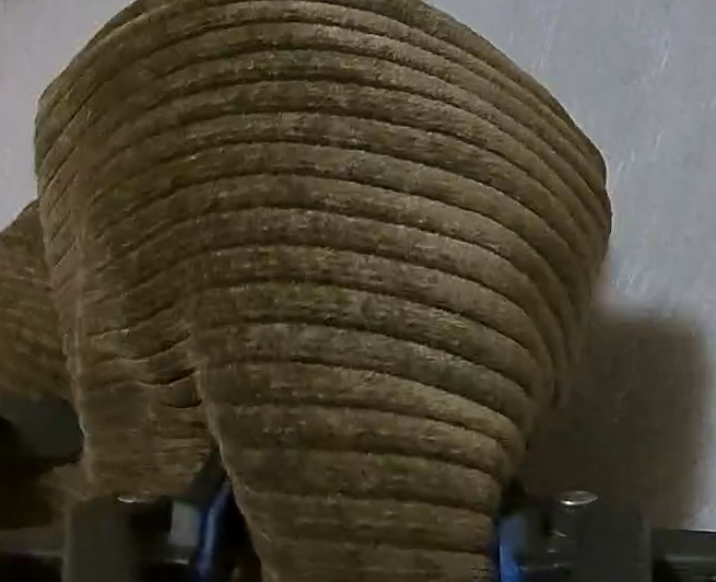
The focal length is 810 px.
Is point (344, 526) nearer to the camera than point (661, 57), or the other way round?
point (344, 526)
What's the as-the-crow-flies distance from point (436, 256) to point (661, 57) (meters)? Leave out the unit.
0.252
Check whether the distance from the camera to point (333, 115) is below 0.2 m.
yes
camera to point (454, 550) distance pls
Report lengths in meters. Leave out the unit.
0.103
Work out how far point (668, 183) is from the camera's viewpoint. Report lengths in meters. Leave out the unit.
0.281
What distance is point (133, 254) from the camera at (meters)? Leave out the unit.
0.117
what is distance of point (436, 256) to the camera
Report lengths in meters. Leave out the unit.
0.112
